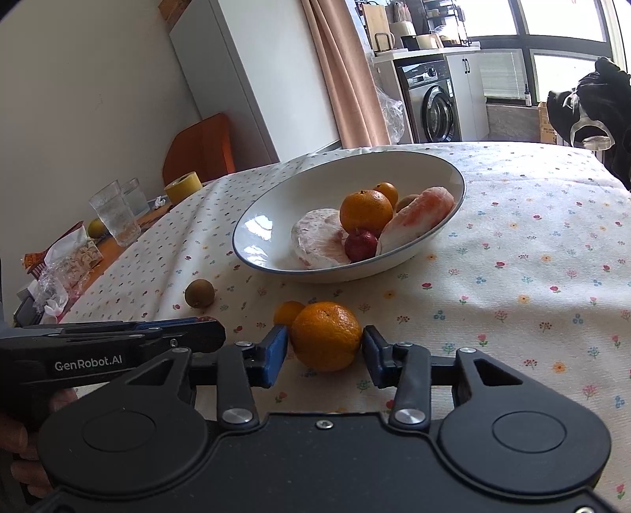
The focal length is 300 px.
(1) If a hook dragged the yellow tape roll horizontally until it lined up with the picture's centre, would it move left or right?
Solution: right
(2) In a camera frame with z pointing forward, is the z-offset from the yellow tape roll to the orange at (325, 332) negative or positive?
Solution: negative
(3) Tap the yellow tape roll on its left side, camera view. Does the yellow tape roll end up closer or farther, relative to the orange at (325, 332)?
Solution: closer
(4) From the camera's view, can you rule out the brown round fruit at (200, 291) being to the right of the orange at (325, 332)?
Solution: yes
(5) If you ran np.fliplr on the photo, which side would the brown round fruit at (200, 291) appear on, right or left?
Solution: right
